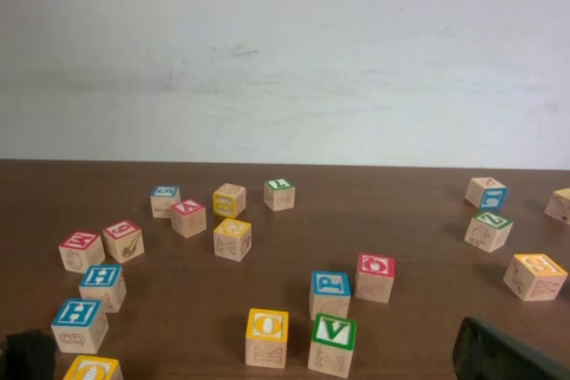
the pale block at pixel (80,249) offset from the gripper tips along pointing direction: 9.7 inches
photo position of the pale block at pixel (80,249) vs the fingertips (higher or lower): higher
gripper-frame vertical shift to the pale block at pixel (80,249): down: 4.8 inches
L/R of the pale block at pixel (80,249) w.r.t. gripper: left
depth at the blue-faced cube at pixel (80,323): 11.2 inches
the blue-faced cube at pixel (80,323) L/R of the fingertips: left
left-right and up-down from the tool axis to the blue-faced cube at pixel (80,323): left: 4.7 inches and down: 5.0 inches
